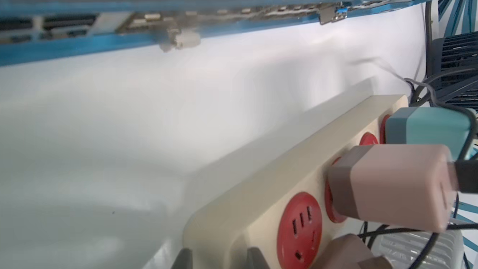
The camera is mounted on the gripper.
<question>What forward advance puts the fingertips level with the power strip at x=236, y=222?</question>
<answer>Roughly 0.9 centimeters.</answer>
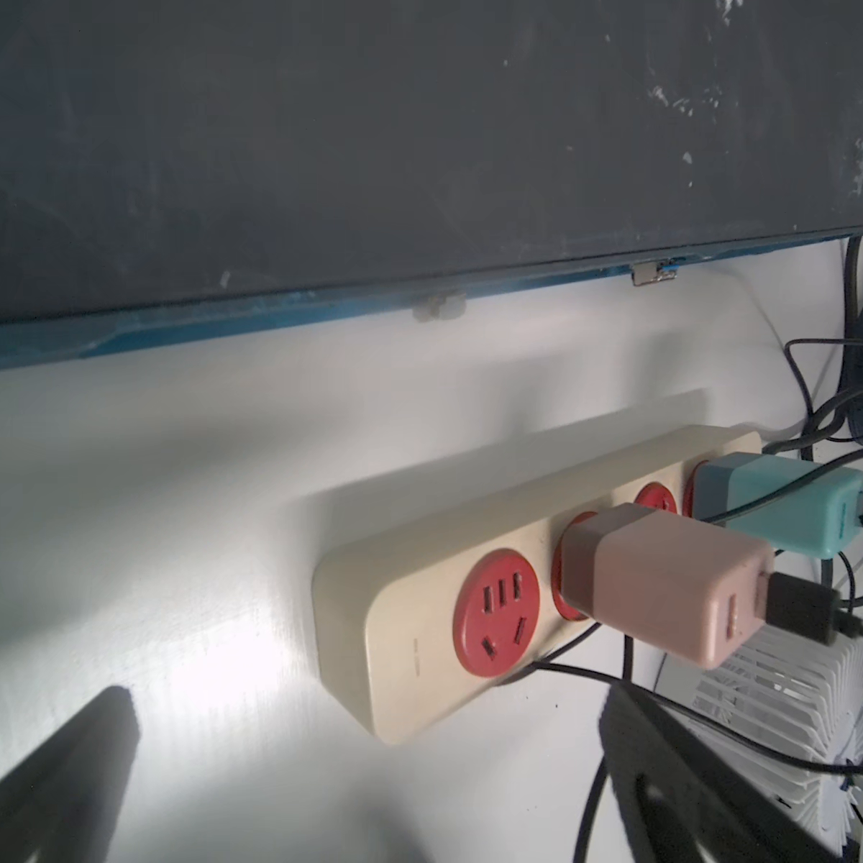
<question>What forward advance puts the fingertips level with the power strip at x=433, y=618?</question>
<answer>Roughly 3.7 centimeters.</answer>
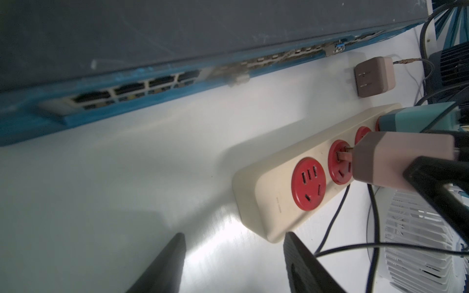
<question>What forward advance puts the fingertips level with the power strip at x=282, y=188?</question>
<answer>Roughly 2.5 centimeters.</answer>
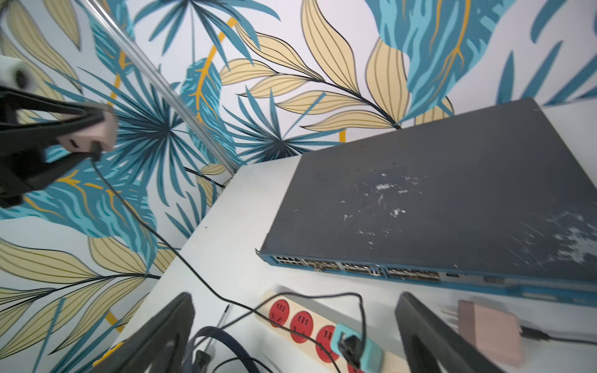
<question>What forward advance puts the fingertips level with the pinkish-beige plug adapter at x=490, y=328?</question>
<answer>Roughly 6.3 centimeters.</answer>
